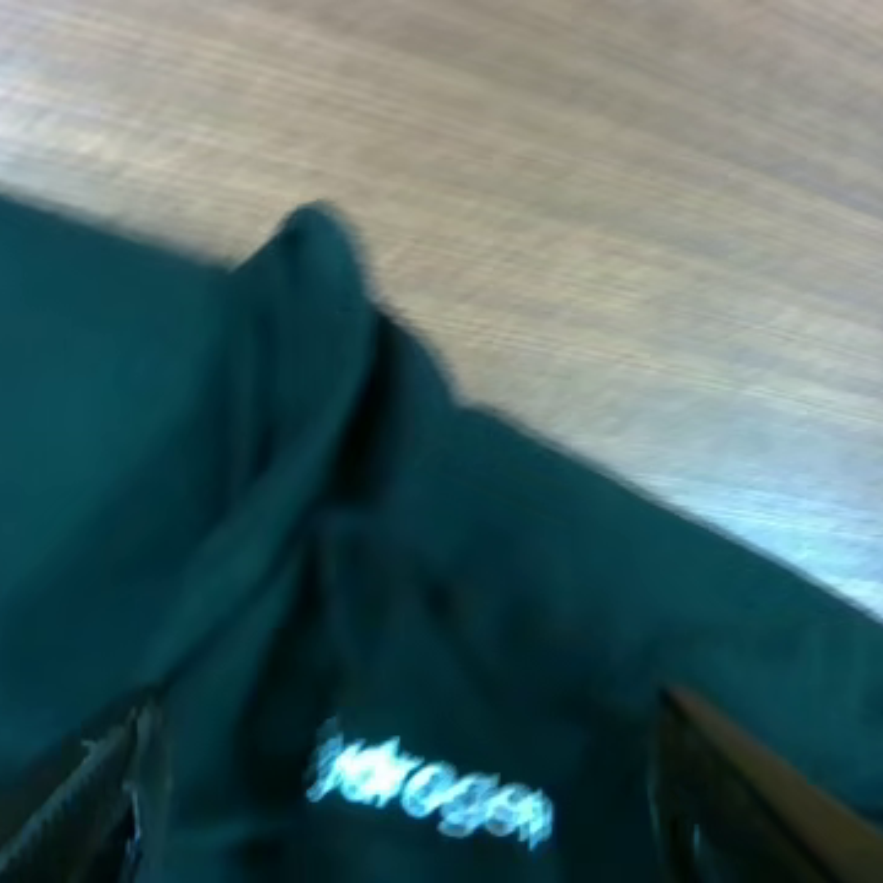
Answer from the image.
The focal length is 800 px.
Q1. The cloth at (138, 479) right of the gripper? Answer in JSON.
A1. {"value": false}

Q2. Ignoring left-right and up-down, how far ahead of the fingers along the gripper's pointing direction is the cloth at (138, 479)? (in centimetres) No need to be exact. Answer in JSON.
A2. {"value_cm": 9}

